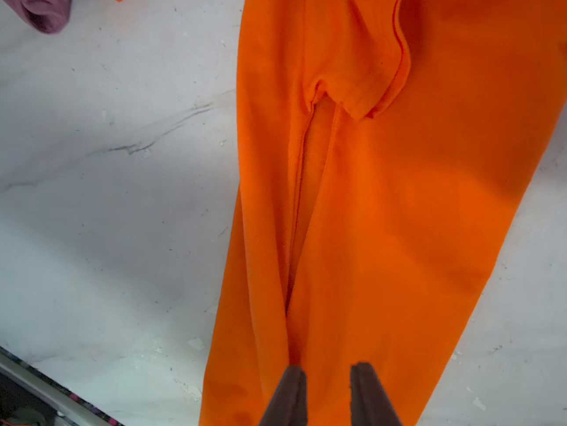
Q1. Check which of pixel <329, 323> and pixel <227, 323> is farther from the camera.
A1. pixel <227, 323>

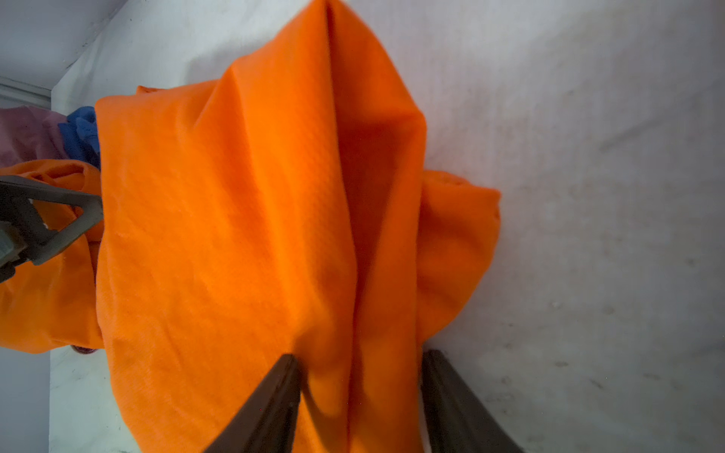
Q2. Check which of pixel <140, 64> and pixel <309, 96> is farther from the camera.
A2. pixel <140, 64>

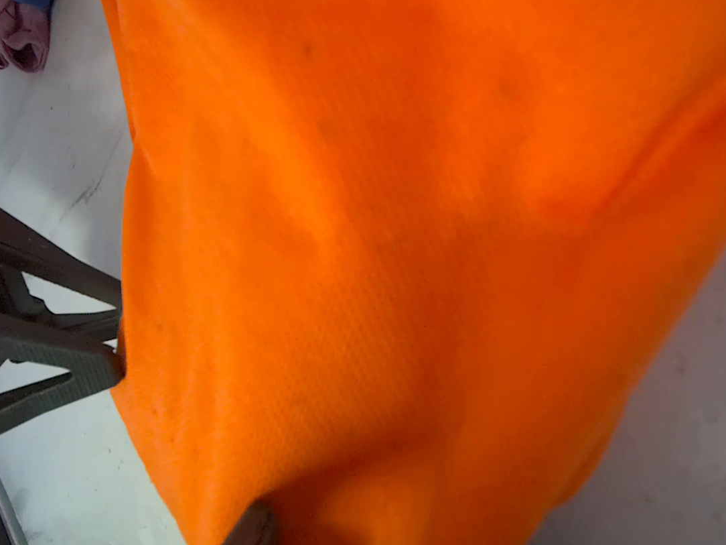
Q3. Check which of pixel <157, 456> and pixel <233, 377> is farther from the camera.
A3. pixel <157, 456>

